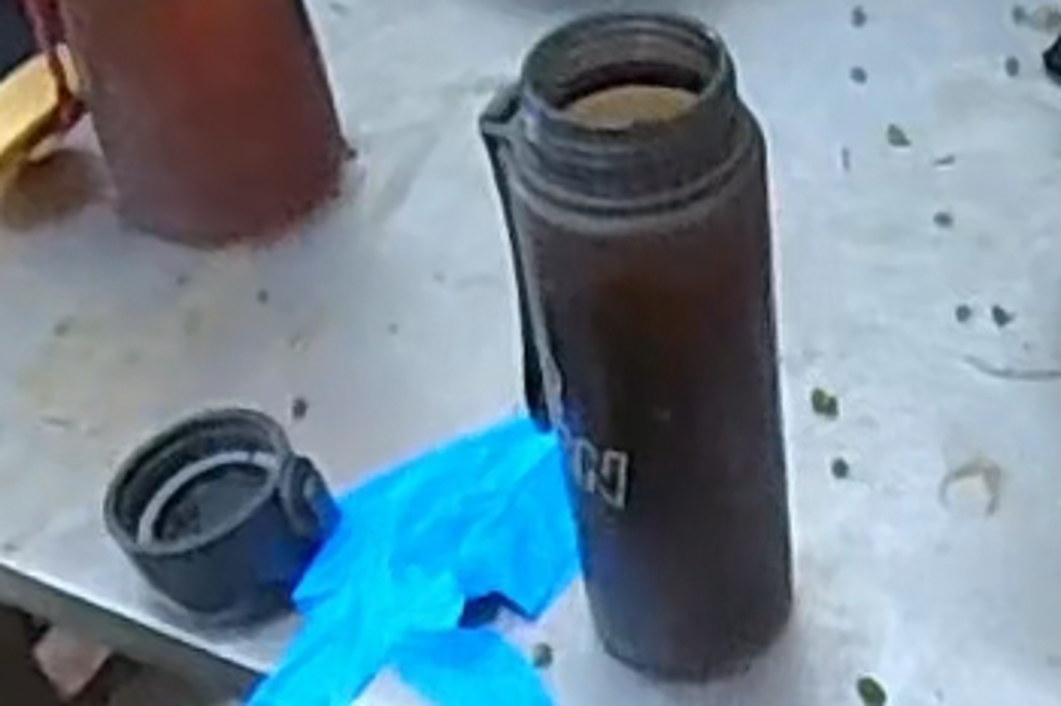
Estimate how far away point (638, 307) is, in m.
0.44
